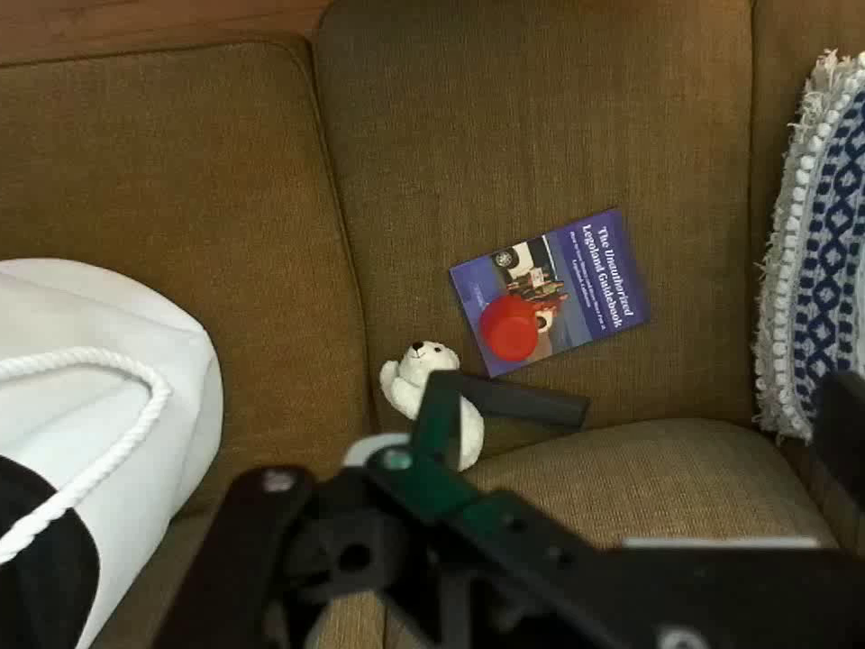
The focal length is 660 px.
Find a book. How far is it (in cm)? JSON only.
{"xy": [552, 296], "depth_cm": 85.5}
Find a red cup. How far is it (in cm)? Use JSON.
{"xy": [508, 327], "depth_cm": 82.0}
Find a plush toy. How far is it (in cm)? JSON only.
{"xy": [428, 357], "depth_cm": 81.3}
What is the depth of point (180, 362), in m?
0.72
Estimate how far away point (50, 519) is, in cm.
47.3
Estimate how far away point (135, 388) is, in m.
0.65
